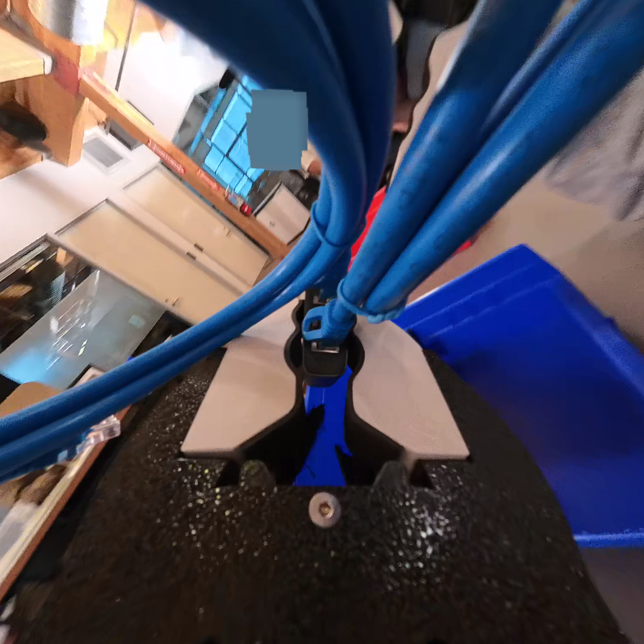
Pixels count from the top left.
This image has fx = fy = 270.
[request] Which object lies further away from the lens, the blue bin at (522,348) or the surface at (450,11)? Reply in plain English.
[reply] That's the blue bin at (522,348).
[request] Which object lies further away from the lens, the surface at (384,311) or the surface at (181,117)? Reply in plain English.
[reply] That's the surface at (181,117).
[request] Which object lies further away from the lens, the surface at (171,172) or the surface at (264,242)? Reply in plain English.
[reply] That's the surface at (171,172).
